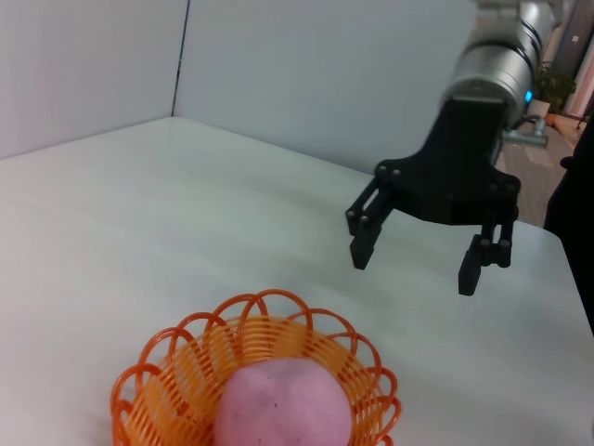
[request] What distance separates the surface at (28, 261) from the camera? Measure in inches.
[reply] 15.5 in
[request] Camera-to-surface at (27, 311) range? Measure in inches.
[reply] 13.6 in
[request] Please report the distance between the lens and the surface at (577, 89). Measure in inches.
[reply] 171.7 in
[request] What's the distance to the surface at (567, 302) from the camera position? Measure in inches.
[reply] 21.0 in
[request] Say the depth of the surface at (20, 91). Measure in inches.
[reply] 21.1 in
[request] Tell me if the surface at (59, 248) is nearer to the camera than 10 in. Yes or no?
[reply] no
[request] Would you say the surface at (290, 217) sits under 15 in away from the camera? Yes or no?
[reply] no
